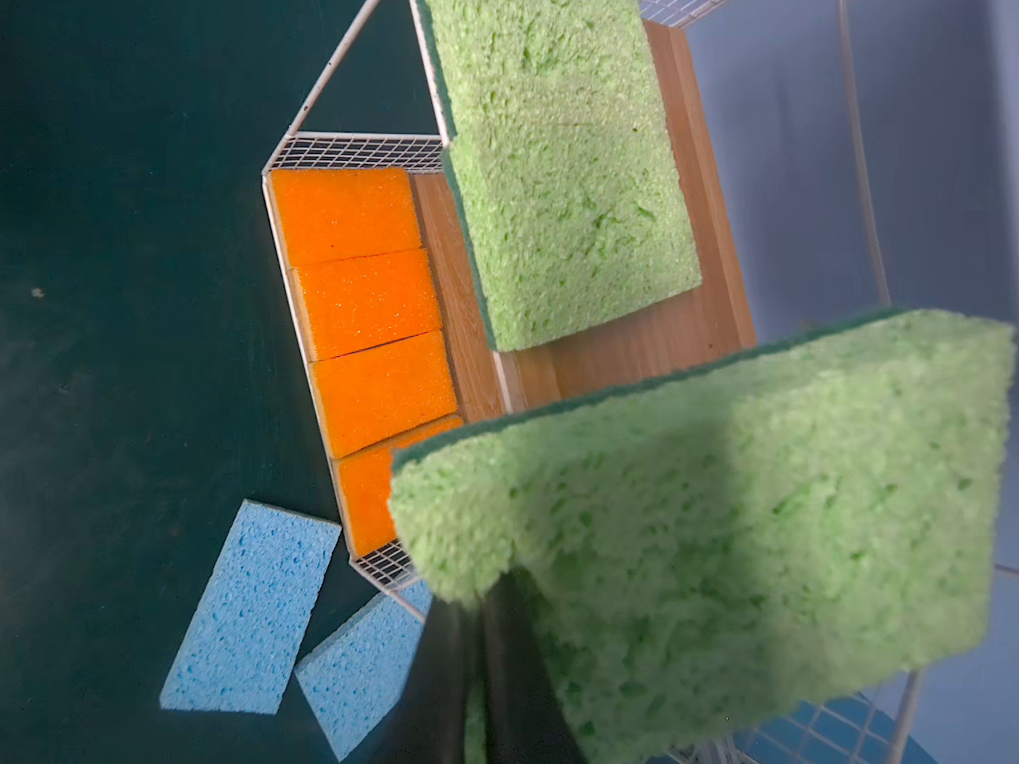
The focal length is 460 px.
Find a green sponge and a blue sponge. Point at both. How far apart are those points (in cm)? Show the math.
Green sponge: at (741, 517), depth ~ 8.4 cm
Blue sponge: at (237, 653), depth ~ 31.5 cm
Offset in the image plane ~ 27.3 cm
Depth offset = 31.5 - 8.4 = 23.1 cm
Total distance = sqrt(offset in the image plane**2 + depth offset**2) = sqrt(27.3**2 + 23.1**2) = 35.8 cm
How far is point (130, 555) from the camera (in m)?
0.30
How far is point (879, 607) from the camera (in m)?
0.09
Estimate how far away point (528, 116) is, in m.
0.16
